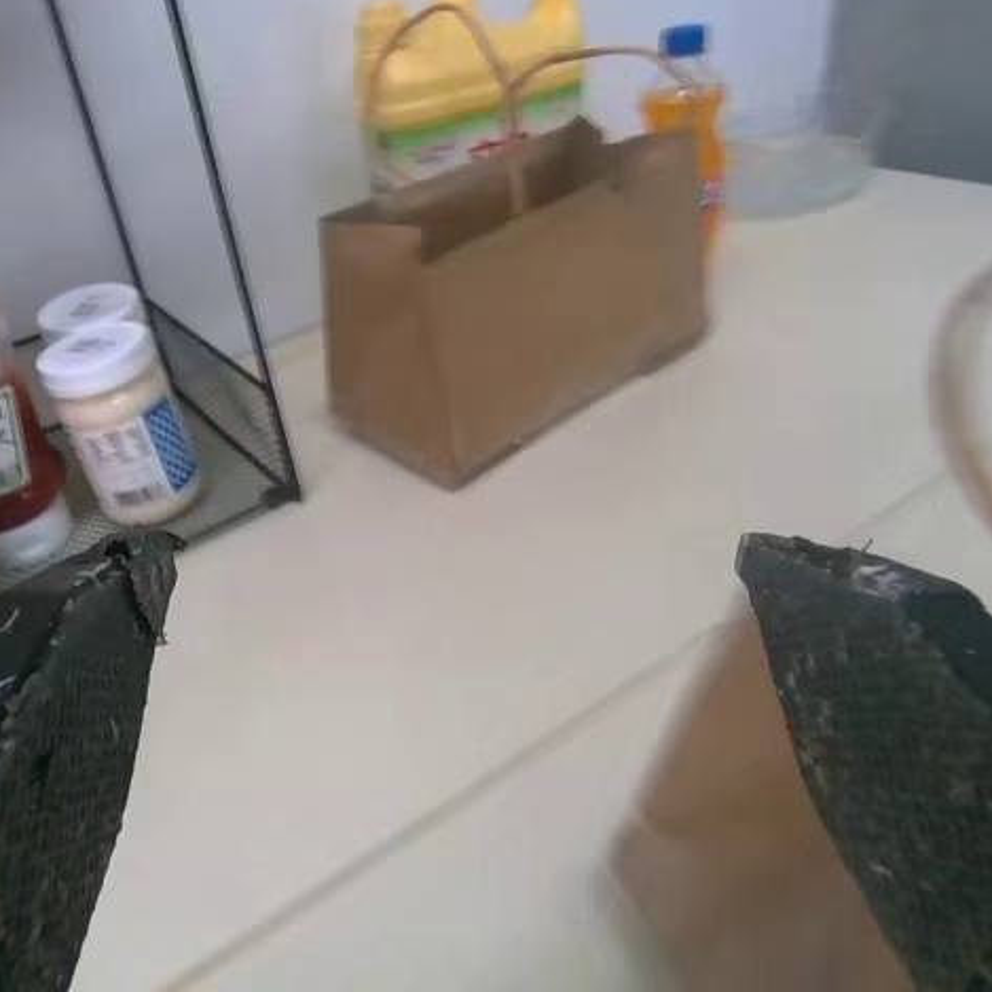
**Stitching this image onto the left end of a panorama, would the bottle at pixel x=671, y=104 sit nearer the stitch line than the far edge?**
yes

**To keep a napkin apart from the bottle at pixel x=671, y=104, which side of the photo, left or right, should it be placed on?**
left

